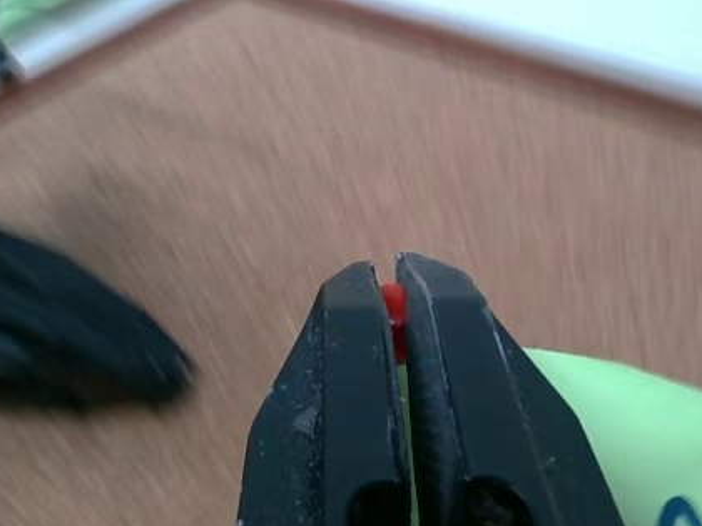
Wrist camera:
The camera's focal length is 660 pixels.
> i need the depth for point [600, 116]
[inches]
8.0 inches
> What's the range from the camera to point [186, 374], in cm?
14.5 centimetres
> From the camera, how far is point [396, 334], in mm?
87 millimetres
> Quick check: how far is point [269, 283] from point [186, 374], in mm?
33 millimetres
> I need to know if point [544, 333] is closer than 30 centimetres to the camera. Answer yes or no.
yes
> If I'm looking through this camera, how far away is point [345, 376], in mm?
70 millimetres
